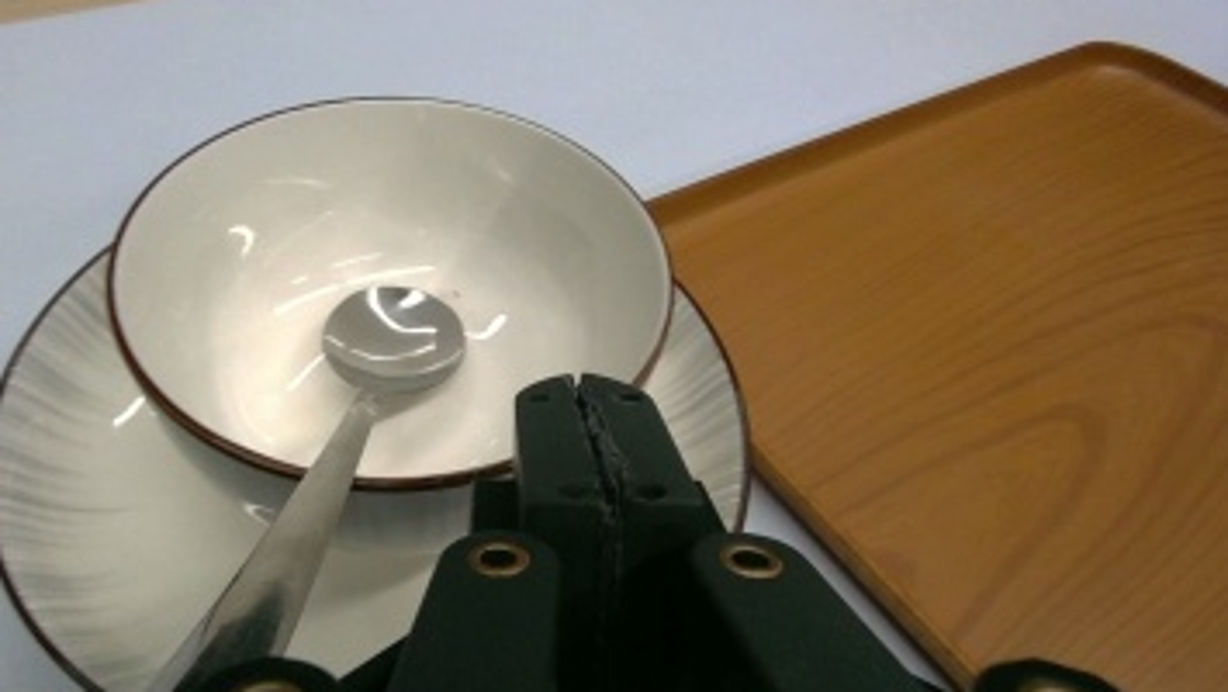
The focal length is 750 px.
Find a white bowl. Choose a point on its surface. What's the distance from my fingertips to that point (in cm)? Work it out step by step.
Where the fingertips would meet: at (576, 441), depth: about 11.4 cm
White bowl: at (358, 192), depth: about 19.6 cm
Ahead = object depth - fingertip depth = 19.6 - 11.4 = 8.2 cm
Right of the fingertips: about -5.0 cm
Down from the fingertips: about -6.0 cm
Distance = sqrt(ahead^2 + right^2 + down^2) = sqrt(8.2^2 + (-5.0)^2 + (-6.0)^2) = 11.3 cm
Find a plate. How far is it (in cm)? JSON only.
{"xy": [133, 513], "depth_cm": 18.4}
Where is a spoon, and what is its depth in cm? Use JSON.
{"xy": [392, 337], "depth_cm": 19.0}
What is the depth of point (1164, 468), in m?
0.233
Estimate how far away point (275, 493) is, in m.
0.129
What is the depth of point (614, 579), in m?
0.081
